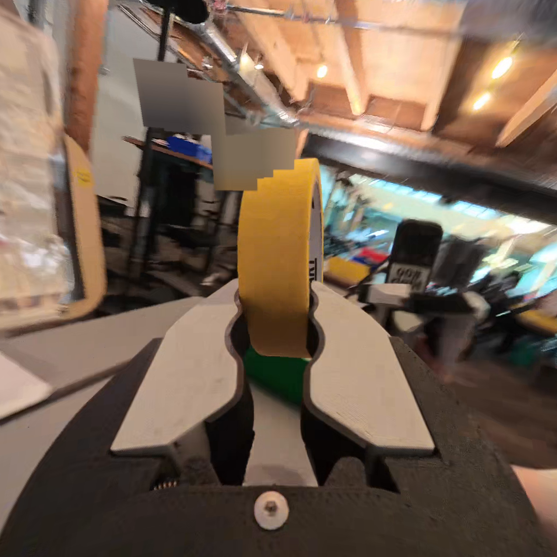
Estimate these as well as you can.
**Question:** Under 0.2 metres from the camera, the yellow tape roll at pixel (277, 256)?
Options: Yes | No
**Answer:** Yes

**Question:** Under 0.05 metres from the camera, the point at (179, 365)?
Options: No | Yes
**Answer:** No

**Question:** Under 6.5 metres from the camera, the point at (504, 105)?
Options: No | Yes
**Answer:** Yes

**Question:** Under 1.8 metres from the camera, the point at (555, 77)?
Options: No | Yes
**Answer:** No

**Question:** Under 2 metres from the camera, the point at (495, 409)?
Options: Yes | No
**Answer:** No

**Question:** Under 9 metres from the camera, the point at (500, 320)?
Options: No | Yes
**Answer:** Yes

